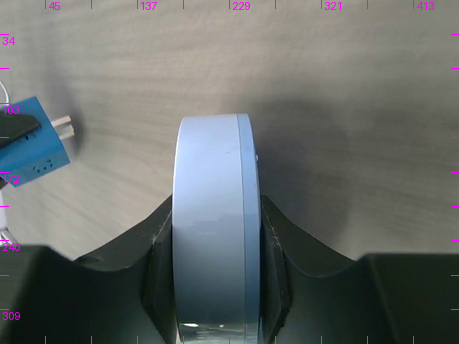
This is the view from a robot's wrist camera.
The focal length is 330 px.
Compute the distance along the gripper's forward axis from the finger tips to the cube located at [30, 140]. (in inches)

approx. 4.8 inches

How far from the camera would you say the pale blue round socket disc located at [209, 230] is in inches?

approx. 4.0 inches

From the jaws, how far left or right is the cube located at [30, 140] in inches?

left by 7.0 inches

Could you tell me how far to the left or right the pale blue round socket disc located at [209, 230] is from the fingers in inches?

left by 0.1 inches

